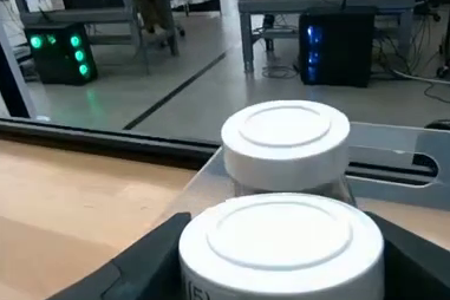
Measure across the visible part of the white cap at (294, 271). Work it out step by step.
Actual size ~ 4.2 cm
Edge pixels: (182, 271), (383, 271)
Apparent size = 383 - 182 = 201 px
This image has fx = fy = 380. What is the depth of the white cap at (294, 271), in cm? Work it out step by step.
Distance from the camera = focal length * actual size / apparent size = 380 * 4.2 / 201 = 7.9 cm
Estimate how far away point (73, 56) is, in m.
3.549
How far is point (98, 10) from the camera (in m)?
3.597
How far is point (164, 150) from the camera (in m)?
0.349
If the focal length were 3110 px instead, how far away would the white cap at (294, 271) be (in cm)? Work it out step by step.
Distance from the camera = focal length * actual size / apparent size = 3110 * 4.2 / 201 = 65.0 cm
